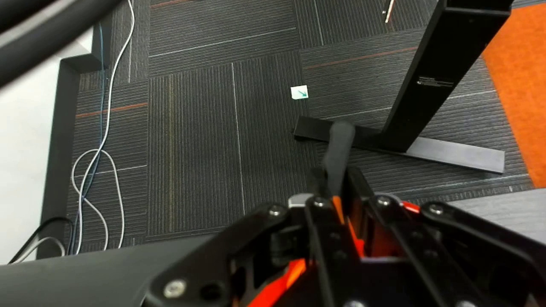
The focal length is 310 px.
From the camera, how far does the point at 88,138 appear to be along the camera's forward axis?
117.2 centimetres

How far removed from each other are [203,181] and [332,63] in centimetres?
61.1

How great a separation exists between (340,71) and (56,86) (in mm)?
1054

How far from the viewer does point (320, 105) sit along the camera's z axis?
107.0cm

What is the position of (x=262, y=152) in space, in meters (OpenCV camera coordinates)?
(-0.043, -0.006, 1.050)

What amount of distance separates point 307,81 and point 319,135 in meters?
0.235

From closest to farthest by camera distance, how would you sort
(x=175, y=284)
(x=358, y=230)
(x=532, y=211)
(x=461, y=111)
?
(x=175, y=284) → (x=358, y=230) → (x=532, y=211) → (x=461, y=111)

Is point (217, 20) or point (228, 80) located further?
point (217, 20)

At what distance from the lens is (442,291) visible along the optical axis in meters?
0.074

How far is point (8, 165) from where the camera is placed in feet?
3.098

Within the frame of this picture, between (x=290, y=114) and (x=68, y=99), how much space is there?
863 mm

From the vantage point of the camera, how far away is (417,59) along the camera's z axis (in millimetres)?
527

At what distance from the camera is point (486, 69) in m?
1.015

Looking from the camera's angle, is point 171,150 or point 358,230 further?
point 171,150

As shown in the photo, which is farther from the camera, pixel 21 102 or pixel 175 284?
pixel 21 102

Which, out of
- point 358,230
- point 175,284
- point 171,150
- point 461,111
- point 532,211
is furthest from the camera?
point 171,150

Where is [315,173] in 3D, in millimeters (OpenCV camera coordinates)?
(20, 10, 157)

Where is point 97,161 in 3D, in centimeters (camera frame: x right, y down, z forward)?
(-64.7, 2.6, 113.6)

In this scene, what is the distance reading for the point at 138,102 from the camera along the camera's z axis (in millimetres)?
1187

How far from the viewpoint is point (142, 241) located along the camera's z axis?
1024mm

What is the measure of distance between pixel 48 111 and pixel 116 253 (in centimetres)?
111.9

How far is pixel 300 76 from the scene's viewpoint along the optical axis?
111.6 centimetres

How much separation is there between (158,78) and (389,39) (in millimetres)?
869
